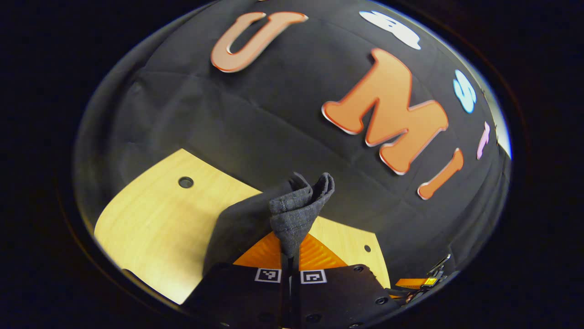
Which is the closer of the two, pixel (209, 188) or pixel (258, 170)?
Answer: Pixel (209, 188)
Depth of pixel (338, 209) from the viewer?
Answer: 0.574 m
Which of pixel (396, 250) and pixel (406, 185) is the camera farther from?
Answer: Pixel (396, 250)
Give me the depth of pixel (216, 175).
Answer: 0.498 m
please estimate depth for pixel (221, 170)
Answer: 0.527 m
